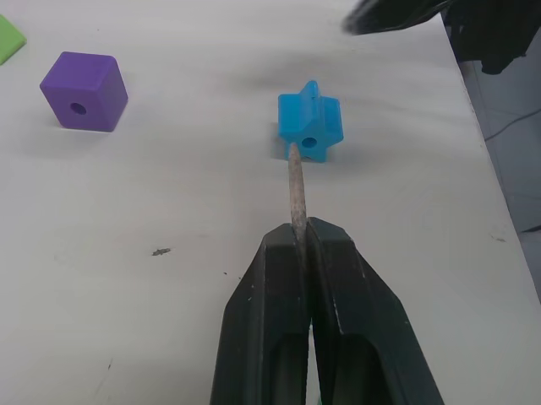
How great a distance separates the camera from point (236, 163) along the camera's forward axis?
171mm

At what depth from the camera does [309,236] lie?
85mm

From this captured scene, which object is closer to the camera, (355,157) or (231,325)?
(231,325)

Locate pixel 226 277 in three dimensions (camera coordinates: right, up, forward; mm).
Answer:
(-18, -30, 134)

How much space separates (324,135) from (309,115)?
0.039 feet

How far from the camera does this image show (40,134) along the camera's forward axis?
0.176m

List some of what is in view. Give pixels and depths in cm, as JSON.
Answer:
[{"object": "blue block", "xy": [310, 126], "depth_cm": 15.6}]

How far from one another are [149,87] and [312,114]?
0.363ft

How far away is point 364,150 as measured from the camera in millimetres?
184

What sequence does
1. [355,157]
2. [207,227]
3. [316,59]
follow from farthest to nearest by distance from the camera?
[316,59] → [355,157] → [207,227]

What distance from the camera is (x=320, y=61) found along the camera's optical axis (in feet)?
0.771

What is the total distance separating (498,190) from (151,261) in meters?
0.177

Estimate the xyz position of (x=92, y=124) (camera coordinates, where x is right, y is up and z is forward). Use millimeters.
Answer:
(-94, 41, 175)

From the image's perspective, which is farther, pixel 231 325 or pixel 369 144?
pixel 369 144

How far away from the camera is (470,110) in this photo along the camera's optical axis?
21.6 centimetres

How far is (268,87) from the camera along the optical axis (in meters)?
0.210

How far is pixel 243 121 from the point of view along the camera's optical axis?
19.0cm

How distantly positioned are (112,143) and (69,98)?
1.11 inches
